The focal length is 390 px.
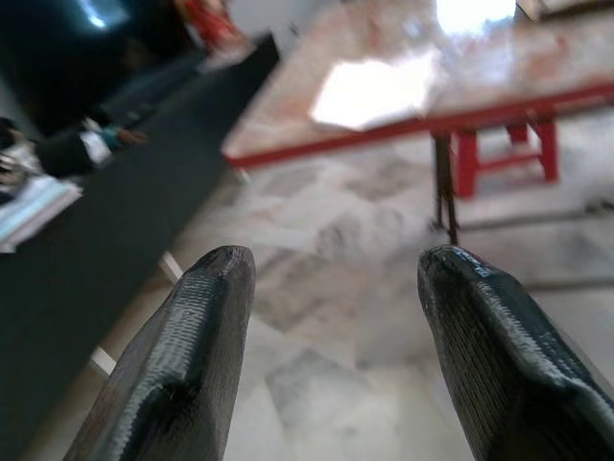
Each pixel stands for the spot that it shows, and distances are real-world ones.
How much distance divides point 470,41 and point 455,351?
46.0 centimetres

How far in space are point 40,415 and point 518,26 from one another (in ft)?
3.603

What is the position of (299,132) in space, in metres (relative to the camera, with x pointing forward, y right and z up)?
(0.376, -0.010, 0.092)

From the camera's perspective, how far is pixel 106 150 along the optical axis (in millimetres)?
1074

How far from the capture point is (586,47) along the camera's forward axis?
34.5 centimetres

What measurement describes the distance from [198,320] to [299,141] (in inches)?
12.24

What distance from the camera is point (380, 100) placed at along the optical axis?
34.2cm

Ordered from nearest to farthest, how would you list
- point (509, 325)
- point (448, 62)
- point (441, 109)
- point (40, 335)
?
point (509, 325)
point (441, 109)
point (448, 62)
point (40, 335)

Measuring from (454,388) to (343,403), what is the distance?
2.977ft

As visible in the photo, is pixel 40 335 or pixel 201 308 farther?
pixel 40 335

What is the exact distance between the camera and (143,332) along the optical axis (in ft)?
0.208

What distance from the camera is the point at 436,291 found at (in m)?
0.089

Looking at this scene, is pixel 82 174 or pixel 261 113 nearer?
pixel 261 113

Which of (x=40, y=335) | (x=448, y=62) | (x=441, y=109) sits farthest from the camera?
(x=40, y=335)

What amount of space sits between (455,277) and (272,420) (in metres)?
0.963

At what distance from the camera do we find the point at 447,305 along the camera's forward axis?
0.082 meters

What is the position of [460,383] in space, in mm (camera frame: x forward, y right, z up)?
(77, 30, -31)

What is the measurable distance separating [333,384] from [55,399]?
2.055 ft

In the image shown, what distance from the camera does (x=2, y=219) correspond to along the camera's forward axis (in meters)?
0.796

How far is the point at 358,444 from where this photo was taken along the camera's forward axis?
2.713ft

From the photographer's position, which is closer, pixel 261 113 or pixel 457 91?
pixel 457 91

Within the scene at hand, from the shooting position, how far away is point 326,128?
1.184 ft

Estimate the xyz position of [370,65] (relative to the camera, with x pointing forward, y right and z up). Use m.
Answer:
(0.402, 0.063, 0.167)
